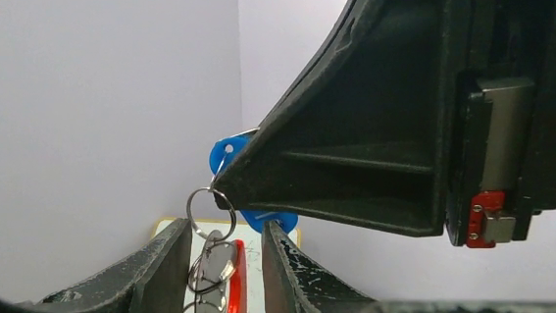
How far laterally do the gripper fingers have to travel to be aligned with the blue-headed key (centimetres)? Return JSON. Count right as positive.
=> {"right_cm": -0.7}
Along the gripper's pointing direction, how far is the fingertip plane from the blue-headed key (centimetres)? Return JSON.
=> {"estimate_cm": 2.1}
